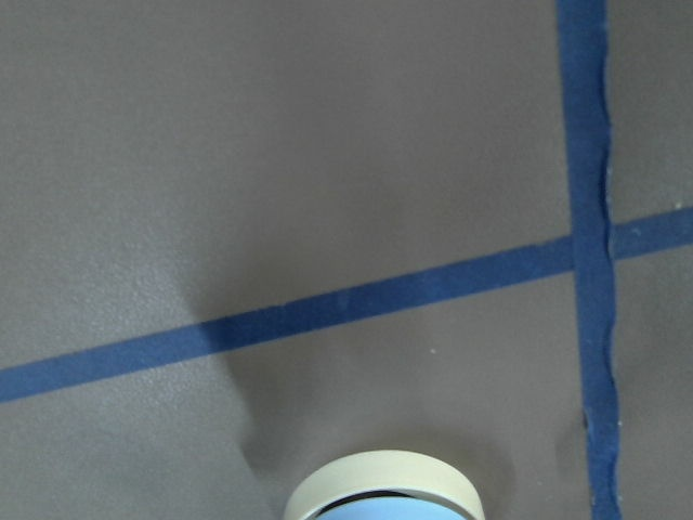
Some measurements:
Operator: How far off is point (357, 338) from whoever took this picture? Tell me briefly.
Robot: About 14.6 centimeters.
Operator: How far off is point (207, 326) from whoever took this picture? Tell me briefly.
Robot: About 14.4 centimeters.
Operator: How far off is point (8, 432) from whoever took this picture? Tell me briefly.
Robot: About 15.8 centimeters.
